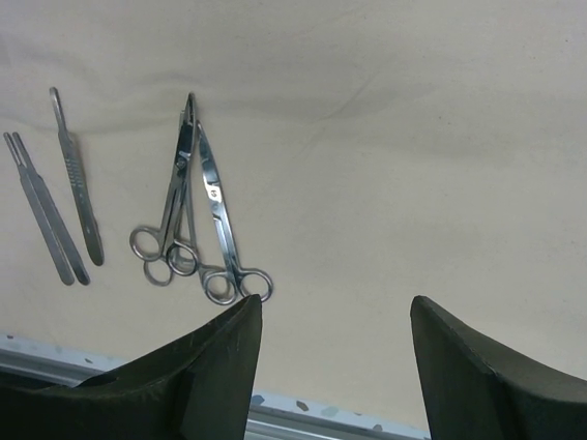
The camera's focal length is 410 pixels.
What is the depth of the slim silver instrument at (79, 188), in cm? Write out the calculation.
Physical span ≈ 13.3 cm
Opposite edges: (54, 88), (99, 265)
Span in the image = √((99 - 54)² + (265 - 88)²) = 183 px
Depth = focal length × physical span / span in the image = 410 × 13.3 / 183 = 29.8 cm
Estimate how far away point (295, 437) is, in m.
0.387
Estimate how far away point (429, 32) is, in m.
0.215
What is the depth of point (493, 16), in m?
0.207
